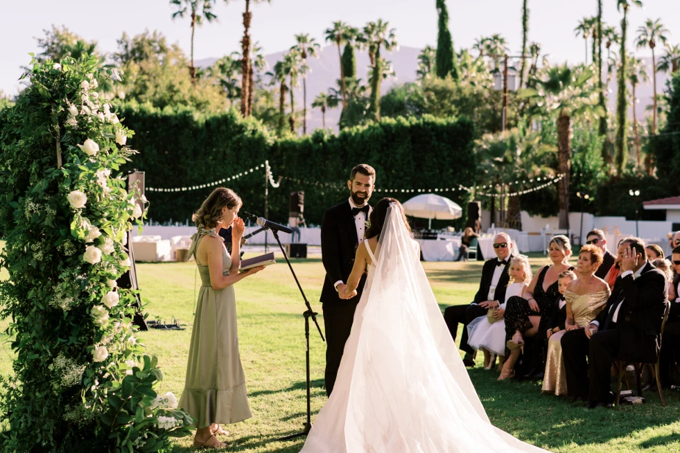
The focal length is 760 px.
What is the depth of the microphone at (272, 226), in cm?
538.3
